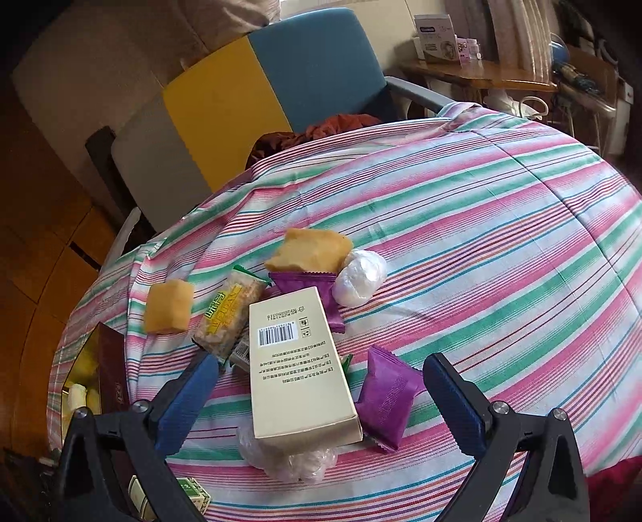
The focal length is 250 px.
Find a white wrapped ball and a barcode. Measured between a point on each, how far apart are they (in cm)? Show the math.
White wrapped ball: at (359, 276), depth: about 19.0 cm
Barcode: at (277, 333), depth: about 14.5 cm
Offset in the image plane: about 6.6 cm
Depth offset = 19.0 - 14.5 = 4.5 cm
Total distance = sqrt(offset in the image plane^2 + depth offset^2) = sqrt(6.6^2 + 4.5^2) = 8.0 cm
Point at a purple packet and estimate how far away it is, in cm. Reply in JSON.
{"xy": [387, 402], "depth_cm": 14.4}
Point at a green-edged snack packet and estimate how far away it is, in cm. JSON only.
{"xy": [229, 317], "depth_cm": 23.8}
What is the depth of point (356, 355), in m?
0.20
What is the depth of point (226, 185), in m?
0.44
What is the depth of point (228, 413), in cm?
19.8
